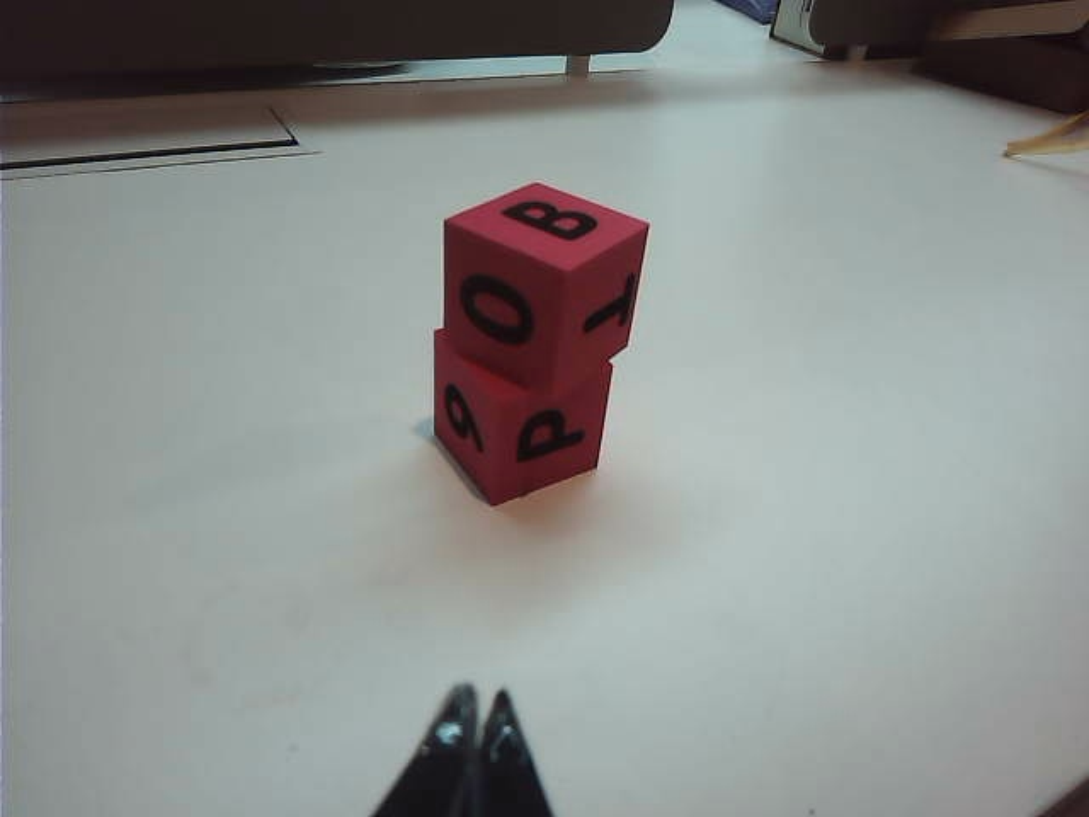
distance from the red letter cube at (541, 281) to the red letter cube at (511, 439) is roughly 6 cm
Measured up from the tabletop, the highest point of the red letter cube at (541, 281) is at 10 cm.
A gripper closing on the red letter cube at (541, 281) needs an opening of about 7 cm.
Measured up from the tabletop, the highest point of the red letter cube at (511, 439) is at 5 cm.
